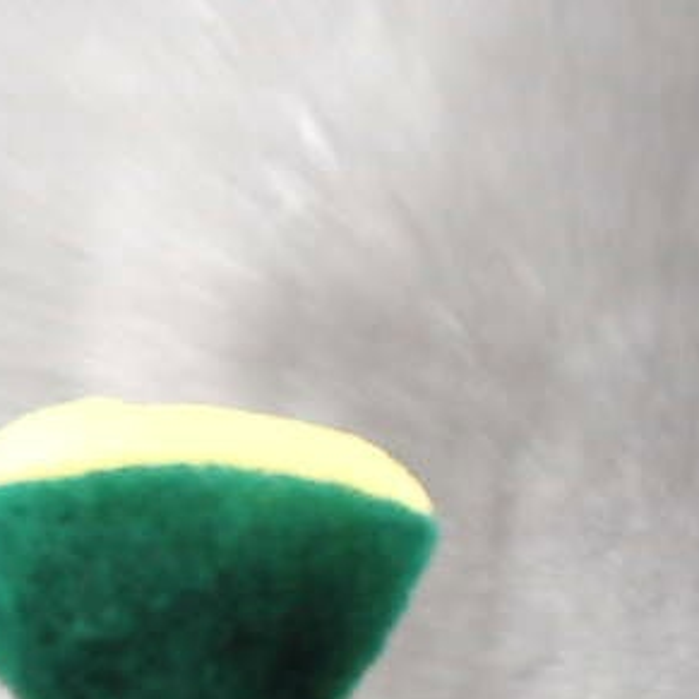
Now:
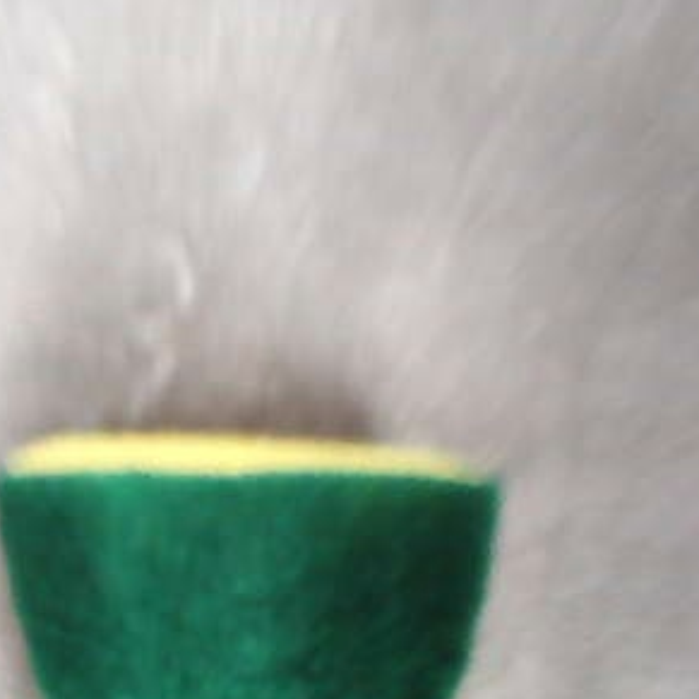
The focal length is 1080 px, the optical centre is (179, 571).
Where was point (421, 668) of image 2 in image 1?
moved
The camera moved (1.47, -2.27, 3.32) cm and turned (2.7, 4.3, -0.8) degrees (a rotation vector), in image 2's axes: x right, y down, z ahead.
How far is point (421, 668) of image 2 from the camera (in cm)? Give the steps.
In image 1: it moved, so can't triangulate
Depth by eye ≈ 14.5 cm
